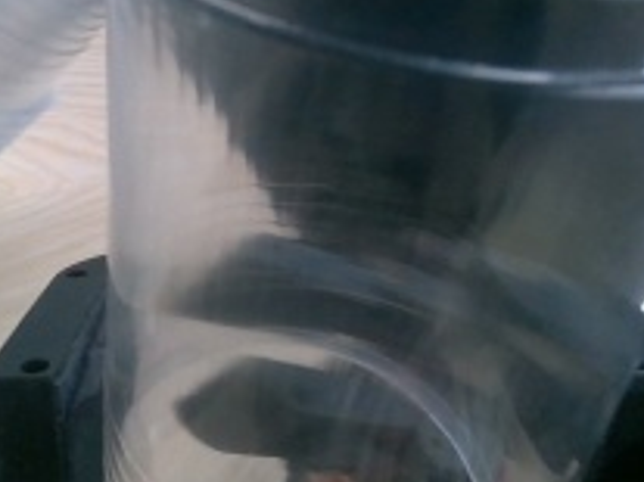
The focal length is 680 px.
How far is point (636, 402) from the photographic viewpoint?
7.9 cm

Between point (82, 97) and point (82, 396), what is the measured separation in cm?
34.1

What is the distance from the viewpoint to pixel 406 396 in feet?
0.21

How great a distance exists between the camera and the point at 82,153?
34.8 centimetres

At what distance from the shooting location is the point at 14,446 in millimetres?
69

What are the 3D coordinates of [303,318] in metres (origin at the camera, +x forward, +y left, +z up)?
(0.063, 0.002, -0.007)

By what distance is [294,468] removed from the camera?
2.67 inches

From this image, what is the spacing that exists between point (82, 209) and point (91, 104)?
9.3 centimetres

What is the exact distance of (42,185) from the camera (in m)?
0.30

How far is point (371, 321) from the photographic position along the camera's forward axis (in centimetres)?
6.3

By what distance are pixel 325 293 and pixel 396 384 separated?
0.037 ft

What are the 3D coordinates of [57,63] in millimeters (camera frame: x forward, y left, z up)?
(158, 64, 43)

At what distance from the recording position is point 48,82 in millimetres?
161

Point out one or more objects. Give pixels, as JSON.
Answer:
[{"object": "cup", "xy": [387, 200]}]
